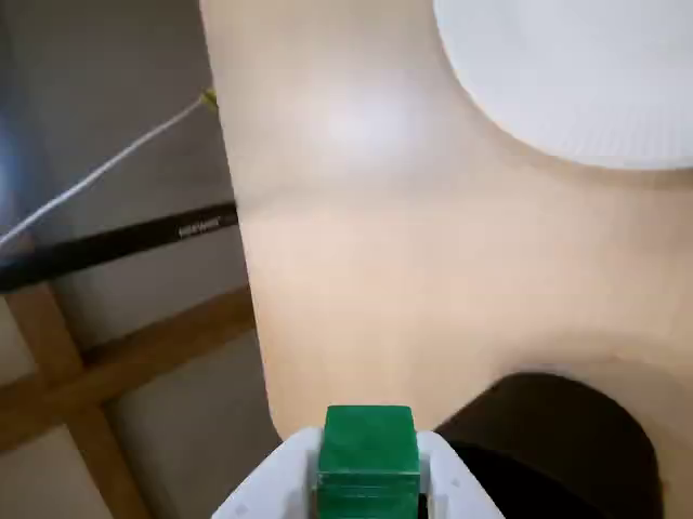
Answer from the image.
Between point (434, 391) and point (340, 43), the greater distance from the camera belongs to point (434, 391).
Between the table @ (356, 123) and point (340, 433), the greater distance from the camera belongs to the table @ (356, 123).
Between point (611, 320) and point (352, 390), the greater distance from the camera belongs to point (352, 390).
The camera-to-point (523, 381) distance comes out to 9 inches.
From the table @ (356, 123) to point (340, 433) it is 9 inches.
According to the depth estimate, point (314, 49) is 10 inches from the camera.
